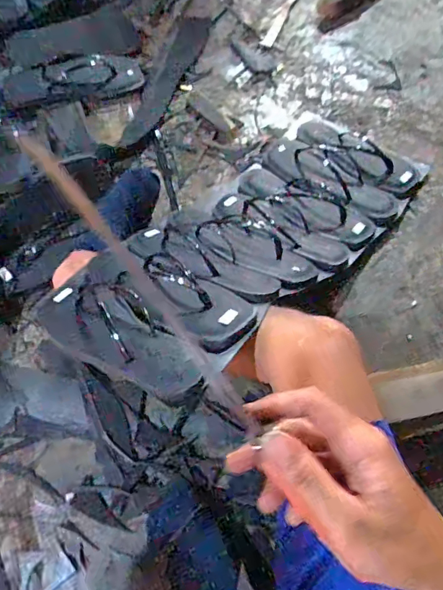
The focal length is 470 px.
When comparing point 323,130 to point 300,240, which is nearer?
point 300,240

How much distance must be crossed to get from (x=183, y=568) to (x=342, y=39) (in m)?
1.055

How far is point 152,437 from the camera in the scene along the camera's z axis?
2.053ft

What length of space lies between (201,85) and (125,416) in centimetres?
68.9

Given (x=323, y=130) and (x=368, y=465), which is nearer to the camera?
(x=368, y=465)

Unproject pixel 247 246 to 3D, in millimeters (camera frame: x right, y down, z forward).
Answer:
(40, -73, 695)

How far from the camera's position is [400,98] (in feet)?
3.118

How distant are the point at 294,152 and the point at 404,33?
0.465m

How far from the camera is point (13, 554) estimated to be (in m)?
0.583

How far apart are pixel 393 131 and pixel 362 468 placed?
809 millimetres

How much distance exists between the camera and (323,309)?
73.2cm

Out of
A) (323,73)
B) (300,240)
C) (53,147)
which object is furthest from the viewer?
(323,73)

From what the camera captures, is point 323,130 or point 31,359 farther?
point 323,130

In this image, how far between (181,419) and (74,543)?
0.192m

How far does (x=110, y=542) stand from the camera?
1.896ft

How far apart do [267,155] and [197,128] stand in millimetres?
157

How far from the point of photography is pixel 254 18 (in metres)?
1.099

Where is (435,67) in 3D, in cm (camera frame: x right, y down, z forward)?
(46.4, -49.5, 98.4)

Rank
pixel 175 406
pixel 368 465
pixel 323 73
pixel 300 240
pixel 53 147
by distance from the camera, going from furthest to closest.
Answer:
pixel 323 73
pixel 53 147
pixel 300 240
pixel 175 406
pixel 368 465

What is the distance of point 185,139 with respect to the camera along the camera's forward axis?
90.6cm

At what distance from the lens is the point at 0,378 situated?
68.3 cm

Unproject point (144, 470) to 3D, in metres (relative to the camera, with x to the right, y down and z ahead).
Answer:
(-0.099, 0.226, 0.609)

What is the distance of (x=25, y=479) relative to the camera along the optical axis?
2.045ft
